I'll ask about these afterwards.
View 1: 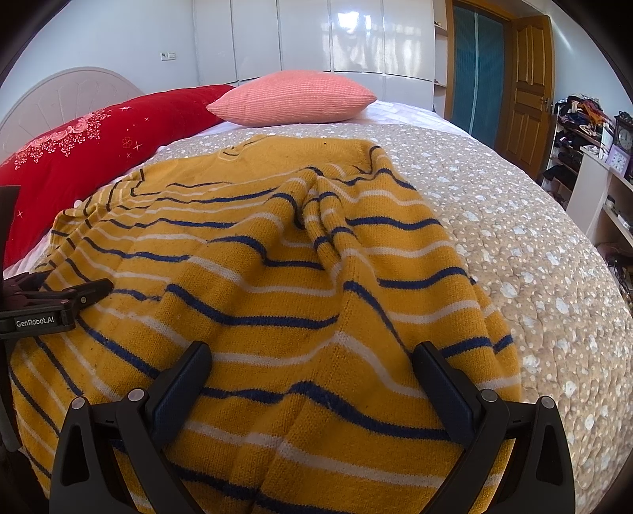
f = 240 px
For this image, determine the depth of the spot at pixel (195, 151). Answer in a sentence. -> The spot at pixel (195, 151) is at a depth of 16.5 in.
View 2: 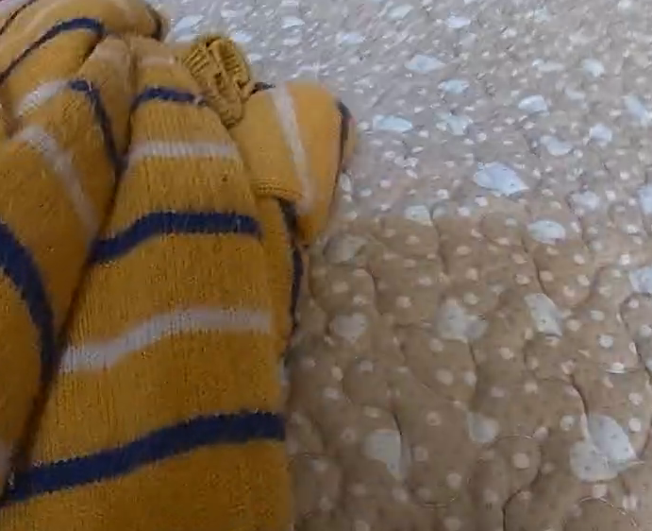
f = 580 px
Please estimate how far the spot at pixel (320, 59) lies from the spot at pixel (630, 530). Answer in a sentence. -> Measured point to point, the spot at pixel (320, 59) and the spot at pixel (630, 530) are 8.1 in apart.
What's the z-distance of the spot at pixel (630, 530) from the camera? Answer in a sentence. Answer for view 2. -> The estimated depth of the spot at pixel (630, 530) from the camera is 4.3 in.
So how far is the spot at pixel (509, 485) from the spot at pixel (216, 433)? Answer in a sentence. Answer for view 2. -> Measured in 3D, the distance from the spot at pixel (509, 485) to the spot at pixel (216, 433) is 2.7 in.
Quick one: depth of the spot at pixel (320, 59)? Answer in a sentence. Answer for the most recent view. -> The distance between the camera and the spot at pixel (320, 59) comes out to 9.4 in.
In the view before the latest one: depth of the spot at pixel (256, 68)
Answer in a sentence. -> Along the camera's viewing axis, the spot at pixel (256, 68) is 58.9 in out.
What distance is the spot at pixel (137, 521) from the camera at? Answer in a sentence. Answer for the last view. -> The distance between the camera and the spot at pixel (137, 521) comes out to 3.4 in.
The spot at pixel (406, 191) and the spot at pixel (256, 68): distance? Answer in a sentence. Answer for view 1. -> The spot at pixel (406, 191) and the spot at pixel (256, 68) sit about 86.5 in from each other.
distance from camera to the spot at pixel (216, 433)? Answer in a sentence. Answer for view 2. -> The spot at pixel (216, 433) sits 3.7 in from the camera.
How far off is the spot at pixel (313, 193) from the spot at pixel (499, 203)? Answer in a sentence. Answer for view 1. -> Measured in 3D, the distance from the spot at pixel (499, 203) to the spot at pixel (313, 193) is 8.9 in.
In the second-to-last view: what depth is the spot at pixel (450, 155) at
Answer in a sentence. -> Measured from the camera, the spot at pixel (450, 155) is 13.0 in away.
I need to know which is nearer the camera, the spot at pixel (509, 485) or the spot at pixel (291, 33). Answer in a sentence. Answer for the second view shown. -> The nearer to the camera, of the spot at pixel (509, 485) and the spot at pixel (291, 33), is the spot at pixel (509, 485).
